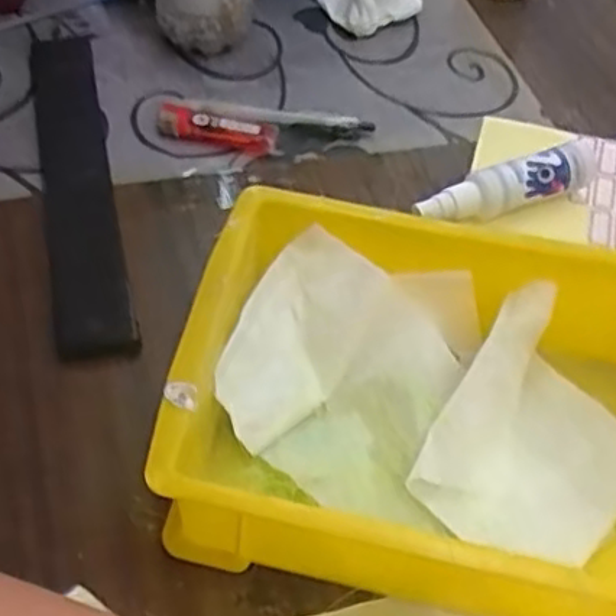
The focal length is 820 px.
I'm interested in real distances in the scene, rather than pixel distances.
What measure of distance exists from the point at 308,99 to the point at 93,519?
1.112ft

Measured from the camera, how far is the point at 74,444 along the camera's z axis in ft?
1.27

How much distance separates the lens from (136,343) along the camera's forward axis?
42.9cm

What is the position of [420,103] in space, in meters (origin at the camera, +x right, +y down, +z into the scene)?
(0.074, -0.139, 0.597)

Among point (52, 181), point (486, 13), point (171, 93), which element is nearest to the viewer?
point (52, 181)

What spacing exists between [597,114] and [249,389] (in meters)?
0.39

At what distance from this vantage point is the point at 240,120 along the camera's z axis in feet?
1.79

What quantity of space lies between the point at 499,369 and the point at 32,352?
0.765 feet

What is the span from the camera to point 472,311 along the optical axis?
438 mm

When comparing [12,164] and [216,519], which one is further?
[12,164]

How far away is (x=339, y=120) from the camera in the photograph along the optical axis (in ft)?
1.84

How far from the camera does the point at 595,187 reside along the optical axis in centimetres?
55.5

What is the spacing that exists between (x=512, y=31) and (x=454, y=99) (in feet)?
0.46

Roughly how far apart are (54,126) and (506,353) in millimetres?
323

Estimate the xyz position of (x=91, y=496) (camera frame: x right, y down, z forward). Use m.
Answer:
(-0.102, 0.089, 0.372)

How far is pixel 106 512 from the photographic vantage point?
0.37 meters

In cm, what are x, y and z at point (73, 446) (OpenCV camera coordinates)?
(-11.5, 6.8, 38.7)

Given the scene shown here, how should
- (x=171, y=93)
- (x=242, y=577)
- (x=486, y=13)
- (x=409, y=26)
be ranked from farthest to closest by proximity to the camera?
(x=486, y=13) > (x=409, y=26) > (x=171, y=93) > (x=242, y=577)

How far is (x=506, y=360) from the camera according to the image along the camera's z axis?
1.324 ft

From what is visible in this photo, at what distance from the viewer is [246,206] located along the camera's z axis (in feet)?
1.32

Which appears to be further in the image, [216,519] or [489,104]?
[489,104]

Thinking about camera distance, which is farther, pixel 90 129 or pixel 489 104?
pixel 489 104

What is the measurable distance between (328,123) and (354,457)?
258mm
